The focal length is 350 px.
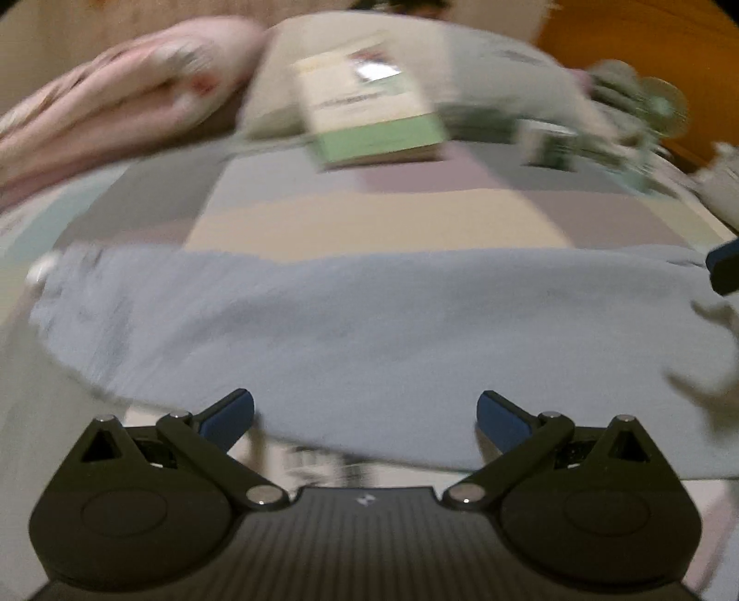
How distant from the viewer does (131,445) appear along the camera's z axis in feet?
0.218

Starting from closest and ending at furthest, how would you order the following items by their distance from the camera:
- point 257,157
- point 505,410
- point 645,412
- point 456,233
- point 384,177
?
point 505,410, point 645,412, point 456,233, point 384,177, point 257,157

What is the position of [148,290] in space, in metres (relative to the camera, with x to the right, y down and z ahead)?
(-0.160, -0.016, 0.217)

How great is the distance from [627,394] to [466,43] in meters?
0.587

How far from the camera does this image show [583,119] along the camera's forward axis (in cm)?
44.1

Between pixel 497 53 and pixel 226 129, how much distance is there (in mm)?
536

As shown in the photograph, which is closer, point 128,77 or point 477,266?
point 477,266

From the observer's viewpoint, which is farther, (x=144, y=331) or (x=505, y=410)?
(x=144, y=331)

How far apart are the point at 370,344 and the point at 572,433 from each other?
0.375ft

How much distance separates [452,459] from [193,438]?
111mm

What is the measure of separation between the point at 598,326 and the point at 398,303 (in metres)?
0.139

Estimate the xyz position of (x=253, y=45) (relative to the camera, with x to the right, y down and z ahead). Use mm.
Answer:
(-243, -577, 550)

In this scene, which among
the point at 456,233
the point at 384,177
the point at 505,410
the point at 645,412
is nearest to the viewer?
the point at 505,410

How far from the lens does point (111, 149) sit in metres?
0.521

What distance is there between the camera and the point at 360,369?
171 millimetres

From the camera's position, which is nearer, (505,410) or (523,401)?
(505,410)

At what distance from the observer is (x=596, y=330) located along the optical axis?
19.1cm

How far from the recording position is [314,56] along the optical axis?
17.03 inches

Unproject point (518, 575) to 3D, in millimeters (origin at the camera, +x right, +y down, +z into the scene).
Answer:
(23, 40, 37)

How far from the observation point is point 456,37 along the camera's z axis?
1.458 ft

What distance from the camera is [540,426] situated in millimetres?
93

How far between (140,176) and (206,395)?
0.482 m

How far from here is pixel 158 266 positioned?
228mm
